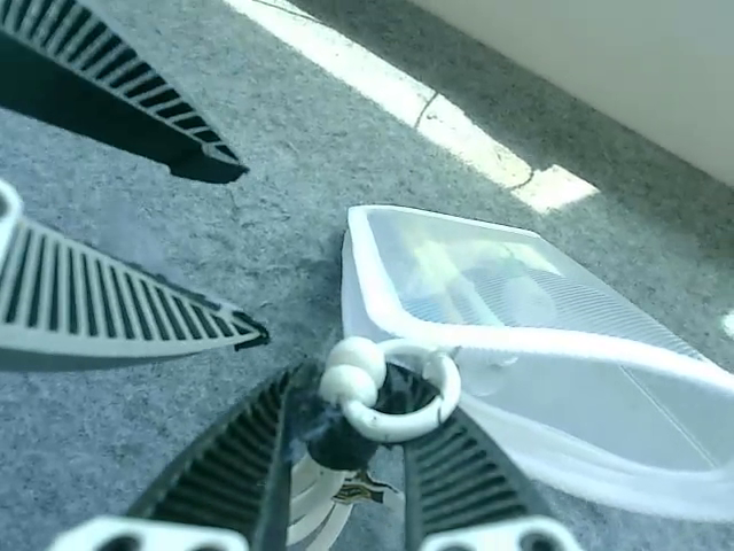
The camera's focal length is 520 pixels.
The difference in camera distance, the point at [648, 311] minus the point at [147, 258], is 6.6 cm.
Of the point at [415, 285] and the point at [46, 95], the one in front from the camera's view is the point at [46, 95].
Of the two, the point at [72, 347] and the point at [138, 162], the farther is the point at [138, 162].
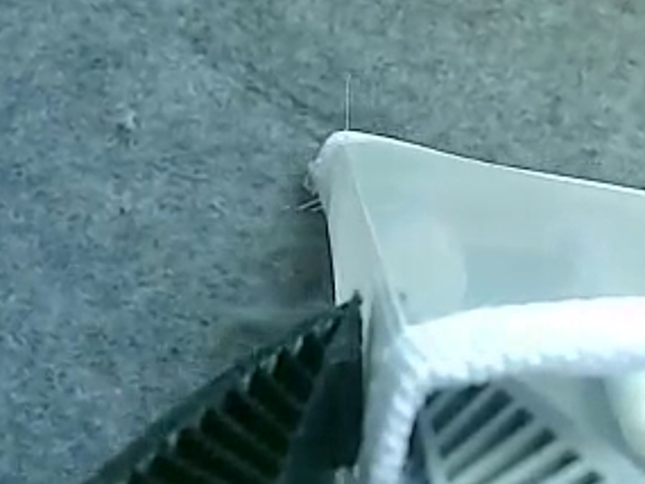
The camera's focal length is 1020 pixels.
Of the point at [562, 457] and the point at [32, 220], the one in front from the camera's view is the point at [562, 457].
Of the two, the point at [449, 394] and the point at [311, 240], the farther is the point at [311, 240].
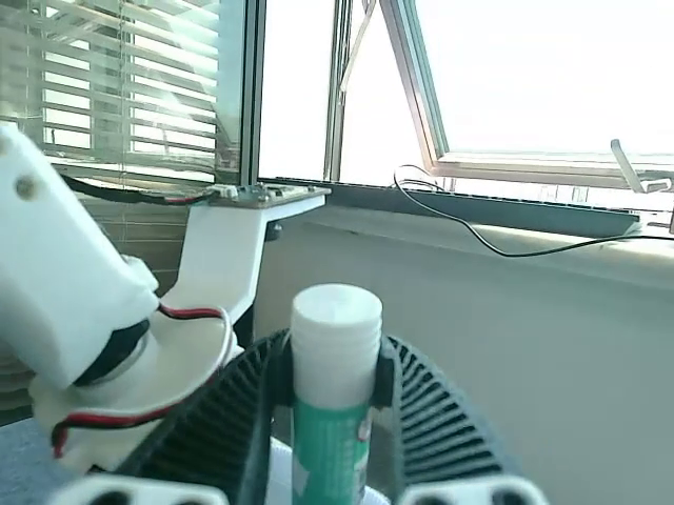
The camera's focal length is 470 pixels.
Of the point at [531, 56] and the point at [55, 301], the one in front from the camera's view is the point at [55, 301].
Of the two, the point at [416, 250] and the point at [305, 71], the farther is the point at [305, 71].
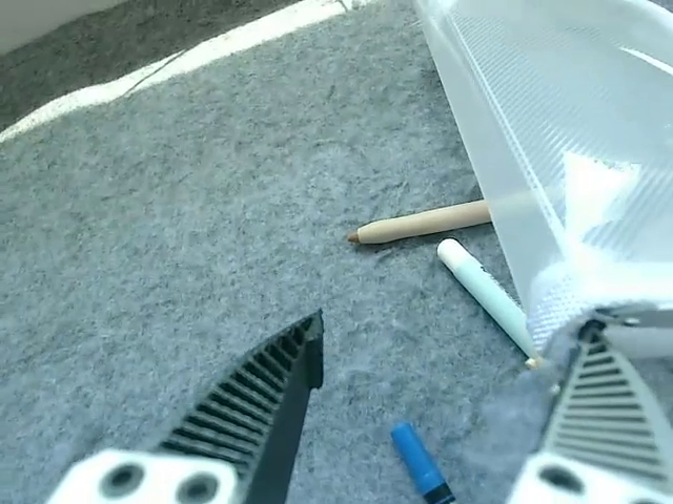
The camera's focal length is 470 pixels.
Of the point at [98, 278] and the point at [459, 248], the one in front from the camera's view is the point at [459, 248].
Of the two, the point at [526, 481] and the point at [393, 34], the farther is the point at [393, 34].
